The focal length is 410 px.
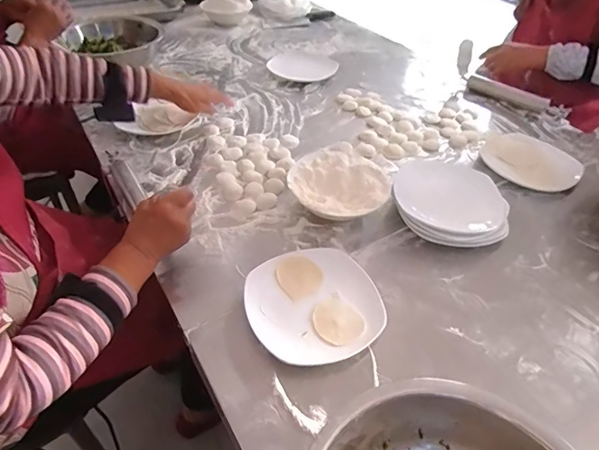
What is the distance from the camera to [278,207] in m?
0.73

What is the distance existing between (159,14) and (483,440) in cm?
146.3

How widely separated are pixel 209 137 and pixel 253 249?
1.116 feet

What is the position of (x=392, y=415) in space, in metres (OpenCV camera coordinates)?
(0.097, 0.199, 0.429)

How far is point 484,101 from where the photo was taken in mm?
1080

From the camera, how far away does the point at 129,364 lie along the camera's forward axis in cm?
62.9

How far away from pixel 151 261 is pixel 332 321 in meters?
0.26

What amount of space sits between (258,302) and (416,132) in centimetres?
57.0

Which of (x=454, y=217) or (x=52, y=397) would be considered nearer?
(x=52, y=397)

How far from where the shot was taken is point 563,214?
756 mm

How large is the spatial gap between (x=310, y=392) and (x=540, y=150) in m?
0.68

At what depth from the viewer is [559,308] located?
60.8cm

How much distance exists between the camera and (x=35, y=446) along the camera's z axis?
619mm

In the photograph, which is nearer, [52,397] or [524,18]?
[52,397]

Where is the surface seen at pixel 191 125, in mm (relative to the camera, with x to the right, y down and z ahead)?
(-241, -221, 905)

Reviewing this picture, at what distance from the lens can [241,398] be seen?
481mm

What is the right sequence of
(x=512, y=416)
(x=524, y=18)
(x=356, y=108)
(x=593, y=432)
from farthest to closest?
(x=524, y=18), (x=356, y=108), (x=593, y=432), (x=512, y=416)

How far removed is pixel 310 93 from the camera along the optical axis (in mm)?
1046

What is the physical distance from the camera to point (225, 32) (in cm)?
133.1

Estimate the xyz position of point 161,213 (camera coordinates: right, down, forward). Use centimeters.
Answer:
(-18.6, -1.6, 54.5)

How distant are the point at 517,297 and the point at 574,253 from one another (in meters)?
0.16

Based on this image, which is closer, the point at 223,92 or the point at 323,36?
the point at 223,92

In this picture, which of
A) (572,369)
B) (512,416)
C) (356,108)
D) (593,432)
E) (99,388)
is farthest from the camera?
(356,108)
